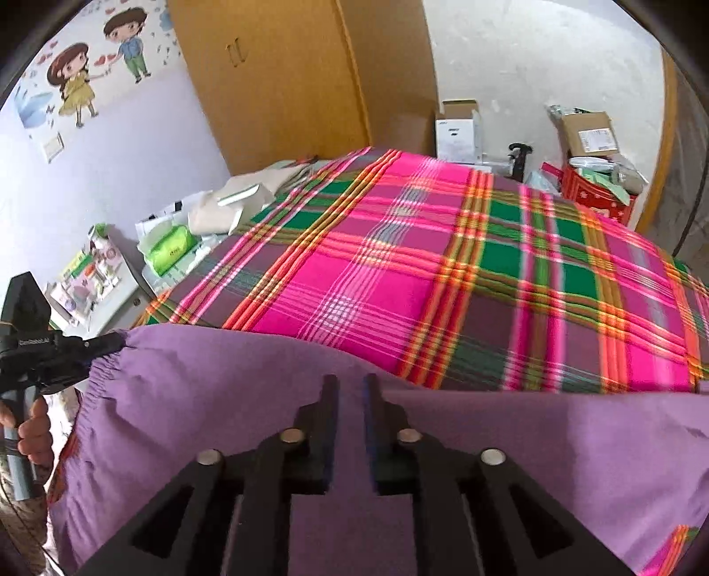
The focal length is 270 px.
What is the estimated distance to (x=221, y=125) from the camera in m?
0.848

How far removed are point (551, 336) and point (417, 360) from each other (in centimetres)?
9.5

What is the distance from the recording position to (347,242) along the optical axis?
9.53 inches

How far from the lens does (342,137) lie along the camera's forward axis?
0.651 m

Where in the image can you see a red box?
[598,195]

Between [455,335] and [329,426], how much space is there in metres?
0.111

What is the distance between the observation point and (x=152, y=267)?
515 millimetres

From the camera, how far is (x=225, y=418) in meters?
0.143

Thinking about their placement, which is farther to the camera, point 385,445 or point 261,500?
point 385,445

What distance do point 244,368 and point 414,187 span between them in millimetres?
260

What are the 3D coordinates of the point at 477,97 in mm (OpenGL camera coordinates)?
(488, 832, -730)

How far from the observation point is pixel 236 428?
13.8 centimetres

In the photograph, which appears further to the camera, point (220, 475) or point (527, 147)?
point (527, 147)

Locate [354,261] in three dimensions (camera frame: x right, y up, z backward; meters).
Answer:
(0.002, 0.041, -0.226)

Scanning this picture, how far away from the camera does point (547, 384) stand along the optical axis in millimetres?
128

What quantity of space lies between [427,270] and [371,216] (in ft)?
0.318

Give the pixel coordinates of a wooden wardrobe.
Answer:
(275,75)

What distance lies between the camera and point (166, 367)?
0.569 ft

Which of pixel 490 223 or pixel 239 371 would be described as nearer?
pixel 239 371

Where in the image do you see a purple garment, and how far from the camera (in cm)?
(213, 390), 15.5 cm
